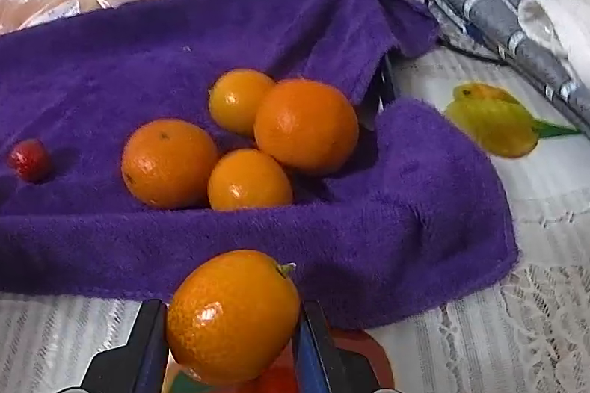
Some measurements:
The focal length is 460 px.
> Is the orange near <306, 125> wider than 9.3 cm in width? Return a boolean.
false
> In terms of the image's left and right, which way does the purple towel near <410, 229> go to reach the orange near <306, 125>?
left
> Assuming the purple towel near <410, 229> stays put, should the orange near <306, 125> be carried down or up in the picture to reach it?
down
